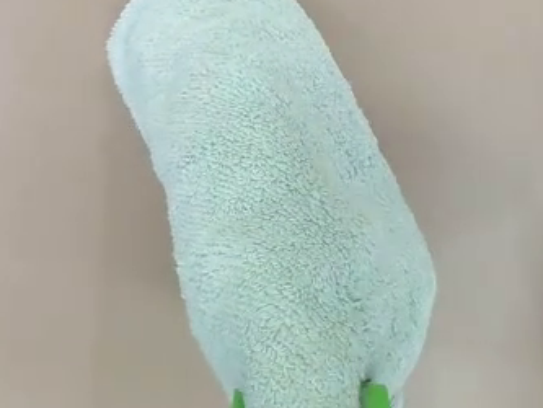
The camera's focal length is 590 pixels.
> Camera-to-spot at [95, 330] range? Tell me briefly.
Somewhere near 11.9 inches.
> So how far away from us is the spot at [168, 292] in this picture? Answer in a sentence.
The camera is 11.6 inches from the spot at [168, 292].
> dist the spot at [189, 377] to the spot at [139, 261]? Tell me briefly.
Somewhere around 2.7 inches.
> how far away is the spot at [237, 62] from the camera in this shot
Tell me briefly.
Somewhere near 7.9 inches.
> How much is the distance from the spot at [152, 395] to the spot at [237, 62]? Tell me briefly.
Just about 7.6 inches.
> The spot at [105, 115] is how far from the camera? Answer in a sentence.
It's about 11.2 inches away.
